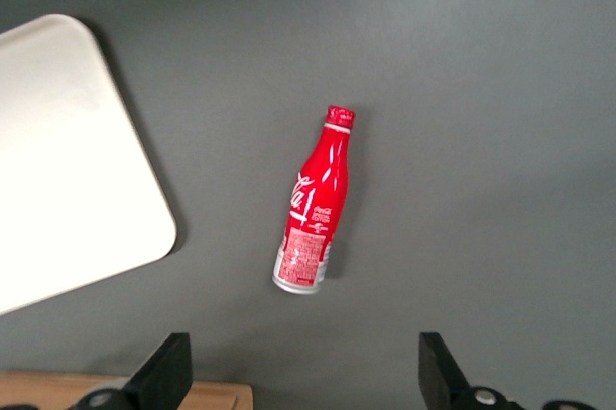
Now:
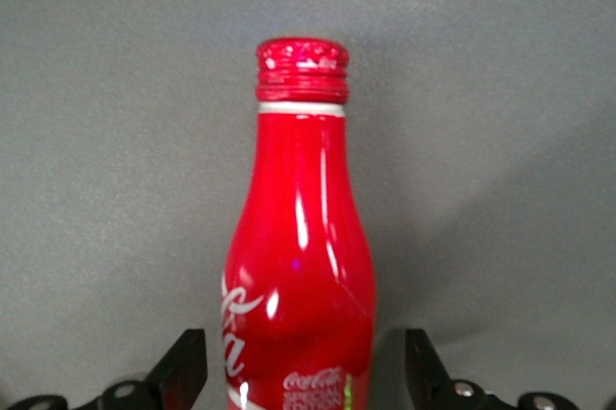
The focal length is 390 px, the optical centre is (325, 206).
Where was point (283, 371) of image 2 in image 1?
[314, 204]
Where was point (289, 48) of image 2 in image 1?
[338, 110]
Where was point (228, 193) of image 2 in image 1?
[300, 150]
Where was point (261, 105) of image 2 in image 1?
[325, 124]
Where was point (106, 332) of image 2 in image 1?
[235, 195]
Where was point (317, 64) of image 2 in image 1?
[345, 116]
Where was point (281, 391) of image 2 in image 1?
[312, 211]
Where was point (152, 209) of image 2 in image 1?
[269, 149]
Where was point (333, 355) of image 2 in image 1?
[330, 204]
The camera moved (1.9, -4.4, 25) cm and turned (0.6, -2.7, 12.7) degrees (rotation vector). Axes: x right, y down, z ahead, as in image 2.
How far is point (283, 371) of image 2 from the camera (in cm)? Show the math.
In image 1: (314, 204)
Lens distortion: small
Corrected for the turn = (314, 204) rotated by (-0.6, 2.7, -12.7) degrees = (333, 208)
Shift in y = 208 - 371 = -163 px
Pixels from centre = 208 - 206 = 2 px
Depth = (focal length * move down - pixels from centre * move ahead) / shift = (390 * (-4.4) - 2 * 25) / (-163) = (-1716 - 50) / (-163) = -1766 / (-163) = 10.8 cm
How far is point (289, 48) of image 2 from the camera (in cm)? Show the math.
In image 1: (338, 110)
Lens distortion: small
Corrected for the turn = (338, 110) rotated by (-0.6, 2.7, -12.7) degrees = (335, 112)
Shift in y = 112 - 48 = 64 px
Pixels from centre = 112 - 206 = -94 px
Depth = (focal length * move down - pixels from centre * move ahead) / shift = (390 * (-4.4) - (-94) * 25) / 64 = (-1716 - (-2350)) / 64 = 634 / 64 = 9.9 cm
